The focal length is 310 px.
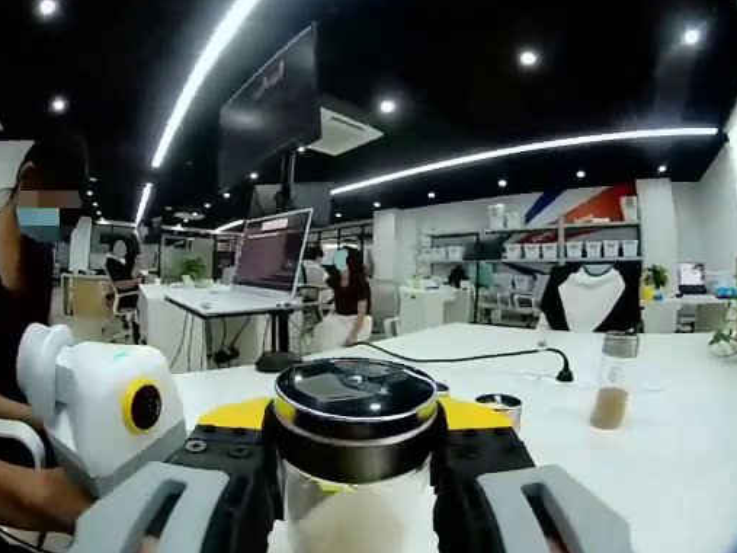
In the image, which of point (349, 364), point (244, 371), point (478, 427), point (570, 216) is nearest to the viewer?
point (478, 427)

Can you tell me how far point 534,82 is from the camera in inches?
89.80

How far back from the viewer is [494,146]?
3.78m

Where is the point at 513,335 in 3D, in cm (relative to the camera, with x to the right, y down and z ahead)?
(49.3, 20.2, 94.7)

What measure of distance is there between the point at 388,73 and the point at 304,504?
3.13 m

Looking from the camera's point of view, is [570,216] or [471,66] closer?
[471,66]

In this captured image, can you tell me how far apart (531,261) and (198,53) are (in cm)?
527.1

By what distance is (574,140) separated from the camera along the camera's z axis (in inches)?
109.26

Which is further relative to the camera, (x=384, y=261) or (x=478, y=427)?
(x=384, y=261)

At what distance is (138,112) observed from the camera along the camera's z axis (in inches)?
99.43

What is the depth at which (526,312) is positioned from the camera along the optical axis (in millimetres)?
3978

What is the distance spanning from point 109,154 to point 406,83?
4.57 metres

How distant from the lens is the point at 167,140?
3.04m

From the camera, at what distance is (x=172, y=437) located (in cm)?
11.9

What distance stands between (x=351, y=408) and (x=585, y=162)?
558.6cm

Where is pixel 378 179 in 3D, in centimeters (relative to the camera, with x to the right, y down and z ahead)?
(17.1, -155.5, 478.5)

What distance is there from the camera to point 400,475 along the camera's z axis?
88mm

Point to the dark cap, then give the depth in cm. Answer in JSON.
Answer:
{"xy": [356, 402], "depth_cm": 9.1}
